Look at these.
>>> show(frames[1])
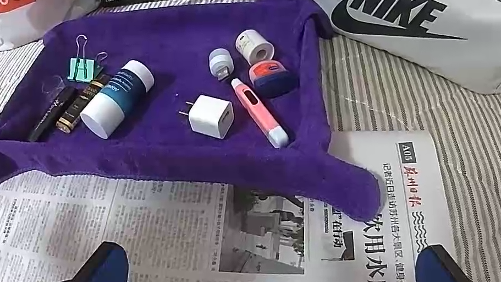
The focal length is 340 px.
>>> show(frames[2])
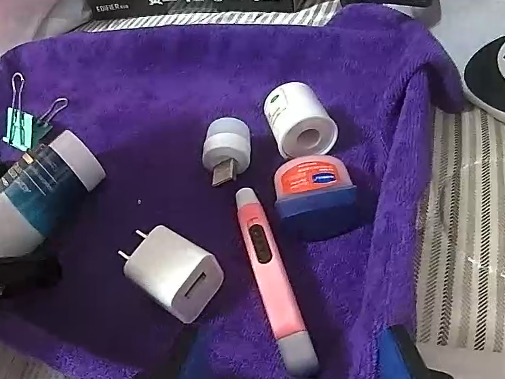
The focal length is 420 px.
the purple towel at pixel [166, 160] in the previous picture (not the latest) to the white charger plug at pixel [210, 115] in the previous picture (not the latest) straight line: 2.1 in
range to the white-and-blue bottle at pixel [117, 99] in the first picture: 11.2 in
